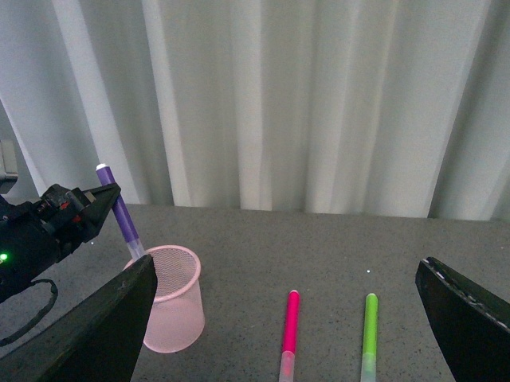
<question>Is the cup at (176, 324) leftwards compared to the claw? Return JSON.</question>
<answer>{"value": true}</answer>
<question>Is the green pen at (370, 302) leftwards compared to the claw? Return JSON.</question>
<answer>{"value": false}</answer>
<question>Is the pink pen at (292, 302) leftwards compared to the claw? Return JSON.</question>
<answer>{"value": false}</answer>
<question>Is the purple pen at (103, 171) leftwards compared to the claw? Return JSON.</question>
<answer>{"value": true}</answer>
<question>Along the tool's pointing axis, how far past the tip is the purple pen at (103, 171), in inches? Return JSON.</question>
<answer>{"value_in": 8.8}</answer>
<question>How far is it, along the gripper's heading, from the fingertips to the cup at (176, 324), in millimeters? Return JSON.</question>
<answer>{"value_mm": 154}</answer>
